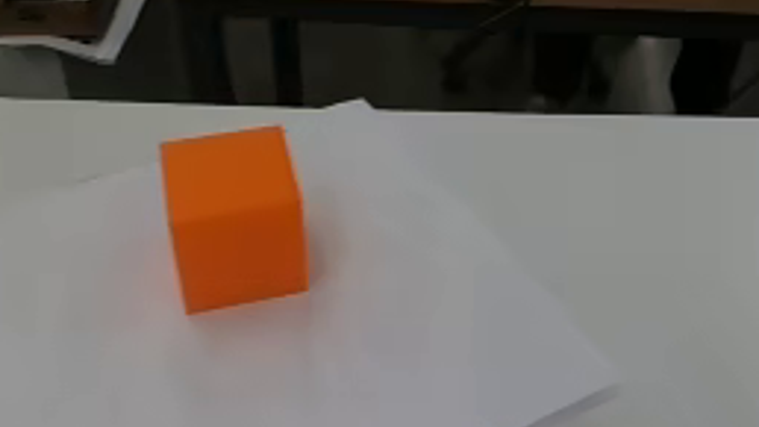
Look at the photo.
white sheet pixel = (278, 396)
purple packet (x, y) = not found
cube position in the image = (233, 216)
